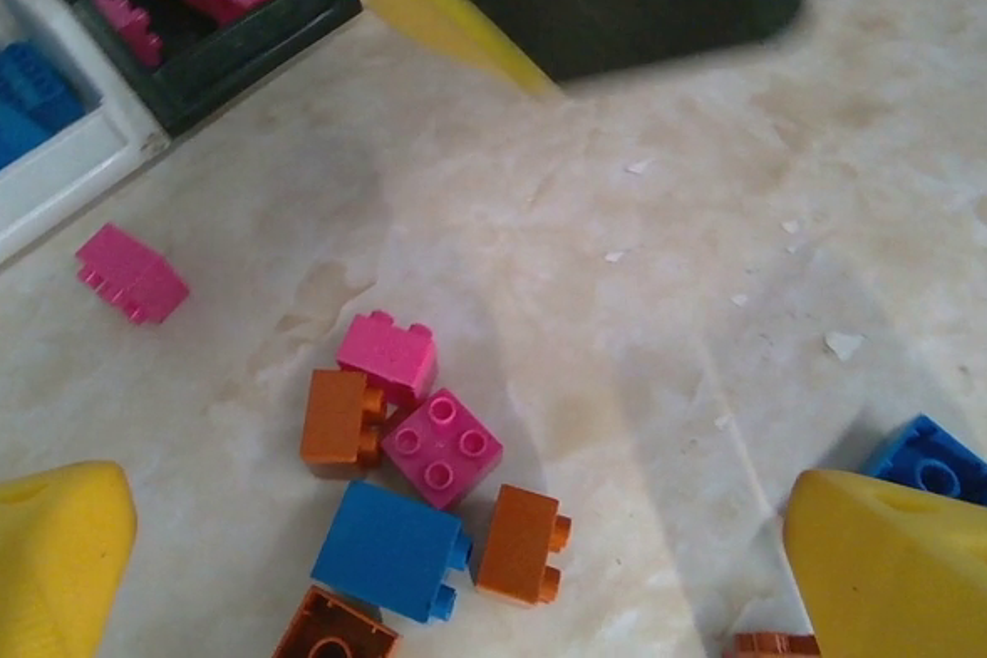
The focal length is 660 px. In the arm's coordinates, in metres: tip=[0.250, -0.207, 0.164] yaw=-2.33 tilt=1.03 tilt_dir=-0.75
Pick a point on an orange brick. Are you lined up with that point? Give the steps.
Orange brick: pixel (528, 531)
Spot straight below the gripper: (459, 599)
Offset right in the image: about 0.022 m
Offset up in the image: about 0.018 m
Image right, in the arm's axes = (cos(yaw), sin(yaw)) = (cos(-2.33), sin(-2.33)) = (-0.688, -0.725)
Image up, in the arm's axes = (-sin(yaw), cos(yaw)) = (0.725, -0.688)
Move = offset right * image right + offset up * image up = 0.022 * (-0.688, -0.725) + 0.018 * (0.725, -0.688) = (-0.002, -0.028) m
Target = tip + move = (0.250, -0.207) + (-0.002, -0.028) = (0.248, -0.235) m
Length of the move = sqrt((-0.002)^2 + (-0.028)^2) = 0.028 m
Lined up (within 0.02 m)? 0.028 >= 0.02, so no
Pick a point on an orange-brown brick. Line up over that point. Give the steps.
Orange-brown brick: pixel (347, 411)
Spot straight below the gripper: (459, 599)
Offset right in the image: about -0.039 m
Offset up in the image: about 0.057 m
Image right, in the arm's axes = (cos(yaw), sin(yaw)) = (cos(-2.33), sin(-2.33)) = (-0.688, -0.725)
Image up, in the arm's axes = (-sin(yaw), cos(yaw)) = (0.725, -0.688)
Move = offset right * image right + offset up * image up = -0.039 * (-0.688, -0.725) + 0.057 * (0.725, -0.688) = (0.068, -0.011) m
Target = tip + move = (0.250, -0.207) + (0.068, -0.011) = (0.318, -0.218) m
Length of the move = sqrt(0.068^2 + (-0.011)^2) = 0.069 m
Lined up before the move (within 0.02 m)? 0.069 >= 0.02, so no
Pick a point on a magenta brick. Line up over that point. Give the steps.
Magenta brick: pixel (439, 447)
Spot straight below the gripper: (459, 599)
Offset right in the image: about -0.007 m
Offset up in the image: about 0.048 m
Image right, in the arm's axes = (cos(yaw), sin(yaw)) = (cos(-2.33), sin(-2.33)) = (-0.688, -0.725)
Image up, in the arm's axes = (-sin(yaw), cos(yaw)) = (0.725, -0.688)
Move = offset right * image right + offset up * image up = -0.007 * (-0.688, -0.725) + 0.048 * (0.725, -0.688) = (0.040, -0.028) m
Target = tip + move = (0.250, -0.207) + (0.040, -0.028) = (0.290, -0.235) m
Length of the move = sqrt(0.040^2 + (-0.028)^2) = 0.049 m
Lined up before the move (within 0.02 m)? 0.049 >= 0.02, so no
